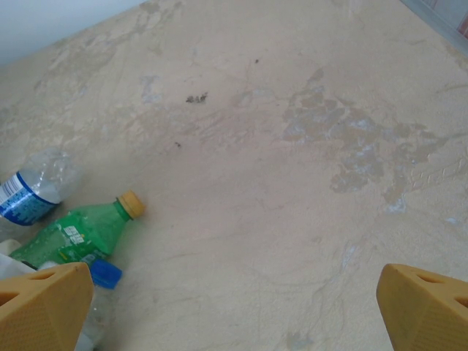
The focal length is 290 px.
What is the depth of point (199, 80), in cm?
41.1
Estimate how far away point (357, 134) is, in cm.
32.7
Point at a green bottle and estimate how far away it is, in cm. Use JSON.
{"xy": [86, 234], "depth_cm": 28.7}
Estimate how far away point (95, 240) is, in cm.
28.9
